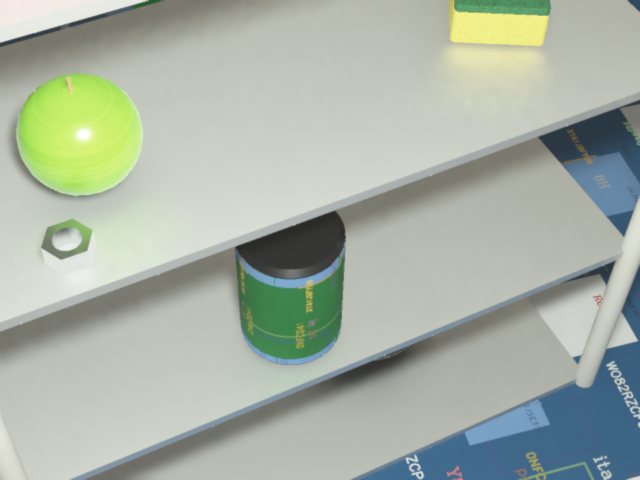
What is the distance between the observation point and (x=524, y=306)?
3.431ft

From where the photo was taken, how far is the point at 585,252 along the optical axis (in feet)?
2.791

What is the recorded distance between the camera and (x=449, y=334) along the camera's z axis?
102.4 centimetres

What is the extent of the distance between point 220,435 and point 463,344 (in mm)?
243

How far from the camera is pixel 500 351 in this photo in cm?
101.2

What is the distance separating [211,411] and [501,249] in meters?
0.263

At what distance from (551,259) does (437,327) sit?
0.114 metres

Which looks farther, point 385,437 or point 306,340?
point 385,437

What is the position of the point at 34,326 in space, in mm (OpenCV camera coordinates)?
(-210, 64, 798)

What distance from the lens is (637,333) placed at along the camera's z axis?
1.037m

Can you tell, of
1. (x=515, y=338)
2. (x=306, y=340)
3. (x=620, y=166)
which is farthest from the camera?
(x=620, y=166)

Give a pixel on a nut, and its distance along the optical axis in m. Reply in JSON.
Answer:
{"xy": [64, 237], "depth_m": 0.605}

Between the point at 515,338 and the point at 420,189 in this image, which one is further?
the point at 515,338

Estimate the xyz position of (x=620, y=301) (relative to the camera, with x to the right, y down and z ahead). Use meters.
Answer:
(0.248, 0.051, 0.894)

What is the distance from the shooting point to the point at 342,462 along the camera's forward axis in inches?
36.89

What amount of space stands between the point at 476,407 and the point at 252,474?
0.210 m

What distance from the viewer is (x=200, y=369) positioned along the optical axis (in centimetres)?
77.7

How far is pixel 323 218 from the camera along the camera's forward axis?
0.724 meters
